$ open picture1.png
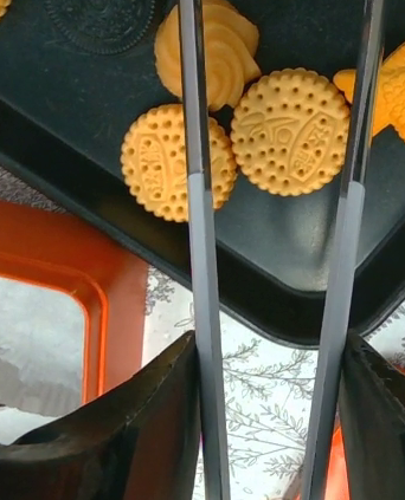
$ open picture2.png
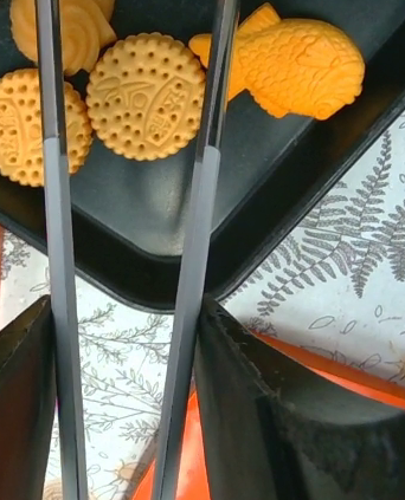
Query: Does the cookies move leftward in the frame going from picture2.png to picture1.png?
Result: no
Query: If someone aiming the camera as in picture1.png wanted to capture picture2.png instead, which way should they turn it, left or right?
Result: right
